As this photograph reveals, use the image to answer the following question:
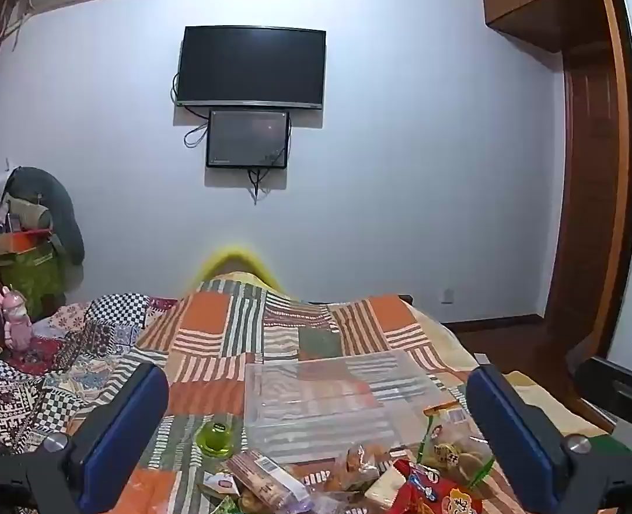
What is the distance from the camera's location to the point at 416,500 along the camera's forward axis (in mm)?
247

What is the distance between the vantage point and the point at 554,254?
2.133m

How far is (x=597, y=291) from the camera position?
1707mm

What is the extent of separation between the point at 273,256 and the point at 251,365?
1163 millimetres

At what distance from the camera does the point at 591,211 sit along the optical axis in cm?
177.6

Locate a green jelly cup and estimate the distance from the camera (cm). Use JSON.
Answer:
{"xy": [217, 437], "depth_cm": 41.9}

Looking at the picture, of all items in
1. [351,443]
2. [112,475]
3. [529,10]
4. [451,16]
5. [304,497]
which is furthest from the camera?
[451,16]

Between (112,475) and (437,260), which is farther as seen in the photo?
(437,260)

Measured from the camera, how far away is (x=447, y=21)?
1.745 metres

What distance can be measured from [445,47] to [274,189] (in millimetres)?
1337

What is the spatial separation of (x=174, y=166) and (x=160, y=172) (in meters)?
0.081

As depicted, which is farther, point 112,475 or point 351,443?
point 351,443

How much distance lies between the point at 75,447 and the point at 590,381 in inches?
6.98

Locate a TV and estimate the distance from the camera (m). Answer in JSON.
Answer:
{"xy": [251, 68], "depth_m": 1.578}

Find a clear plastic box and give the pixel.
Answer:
(335, 400)

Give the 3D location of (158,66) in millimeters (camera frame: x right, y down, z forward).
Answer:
(-819, -992, 1546)

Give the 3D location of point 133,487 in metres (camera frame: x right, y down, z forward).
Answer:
(-0.227, 0.283, 0.333)

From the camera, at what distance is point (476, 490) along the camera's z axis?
0.310m

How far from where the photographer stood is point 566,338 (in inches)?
76.90

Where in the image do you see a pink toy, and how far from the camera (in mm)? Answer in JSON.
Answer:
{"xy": [17, 322], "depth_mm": 826}

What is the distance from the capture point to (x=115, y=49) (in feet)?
4.825
